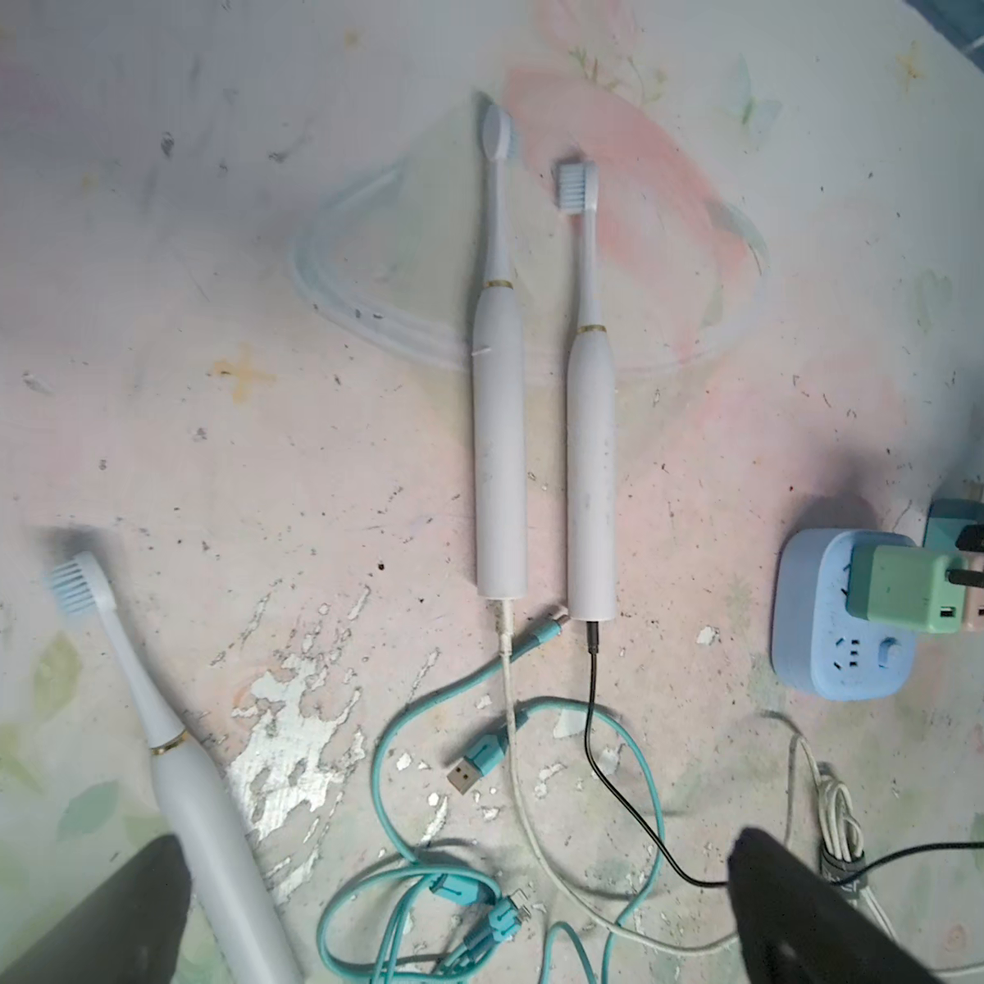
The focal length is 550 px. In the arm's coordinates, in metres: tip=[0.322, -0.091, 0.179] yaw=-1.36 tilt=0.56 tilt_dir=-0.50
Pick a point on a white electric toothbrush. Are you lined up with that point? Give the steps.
White electric toothbrush: pixel (199, 811)
Going straight down, the gripper lands at: (318, 629)
Offset right in the picture ≈ -0.050 m
Offset up in the picture ≈ -0.060 m
Picture right, in the arm's axes = (cos(yaw), sin(yaw)) = (cos(-1.36), sin(-1.36)) = (0.209, -0.978)
Picture up, in the arm's axes = (-sin(yaw), cos(yaw)) = (0.978, 0.209)
Move = offset right × picture right + offset up × picture up = -0.050 × (0.209, -0.978) + (-0.060) × (0.978, 0.209) = (-0.069, 0.036) m
New position = tip + move = (0.322, -0.091) + (-0.069, 0.036) = (0.253, -0.055) m
Distance to move = √((-0.069)² + 0.036²) = 0.078 m
Lined up (within 0.02 m)? 0.078 ≥ 0.02, so no
